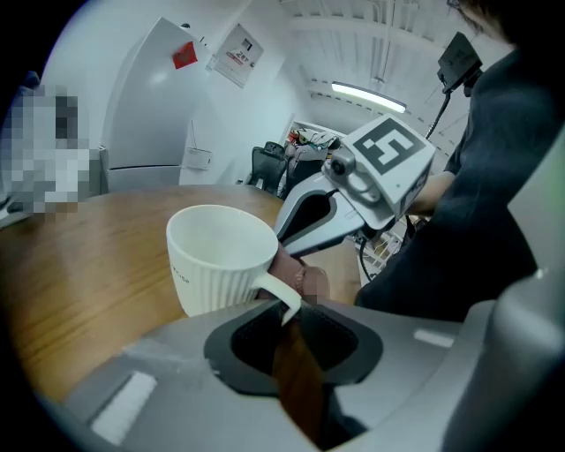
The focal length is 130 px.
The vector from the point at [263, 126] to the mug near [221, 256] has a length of 85.0 in.
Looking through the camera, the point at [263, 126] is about 65.2 in away.
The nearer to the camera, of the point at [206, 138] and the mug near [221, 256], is the mug near [221, 256].
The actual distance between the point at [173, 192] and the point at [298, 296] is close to 17.0 in.
